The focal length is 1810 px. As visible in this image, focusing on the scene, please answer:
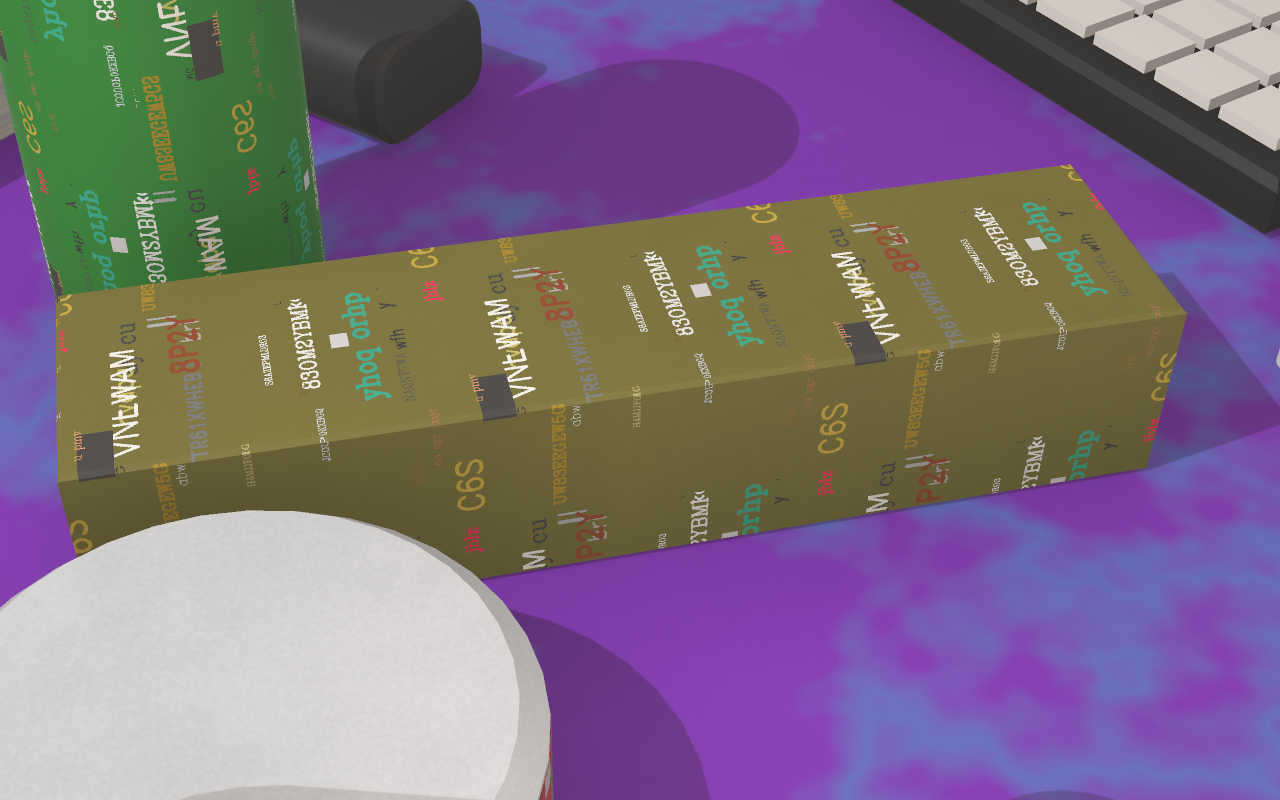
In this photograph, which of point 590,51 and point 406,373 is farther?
point 590,51

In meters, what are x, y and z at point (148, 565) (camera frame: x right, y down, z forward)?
(-0.070, 0.023, 0.257)

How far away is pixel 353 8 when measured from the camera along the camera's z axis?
402 mm

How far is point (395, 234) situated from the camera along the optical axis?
380 mm

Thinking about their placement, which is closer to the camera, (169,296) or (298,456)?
(298,456)

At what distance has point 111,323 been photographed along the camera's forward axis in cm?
29.7

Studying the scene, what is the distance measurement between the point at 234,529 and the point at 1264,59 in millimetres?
264

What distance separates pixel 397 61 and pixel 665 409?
13.9 centimetres

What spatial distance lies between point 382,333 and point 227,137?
0.167 ft

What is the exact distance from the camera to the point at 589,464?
0.962 feet

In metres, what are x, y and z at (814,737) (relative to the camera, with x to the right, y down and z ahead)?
(0.027, 0.052, 0.280)

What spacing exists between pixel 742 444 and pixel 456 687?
7.7 centimetres

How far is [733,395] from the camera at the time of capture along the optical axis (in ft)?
0.955

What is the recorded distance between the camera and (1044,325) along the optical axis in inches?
11.82

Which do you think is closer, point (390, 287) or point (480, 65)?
point (390, 287)

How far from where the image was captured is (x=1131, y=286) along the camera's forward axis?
30.9cm

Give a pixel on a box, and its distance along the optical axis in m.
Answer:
(631,375), 0.289 m

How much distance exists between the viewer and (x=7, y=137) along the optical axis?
0.407 metres
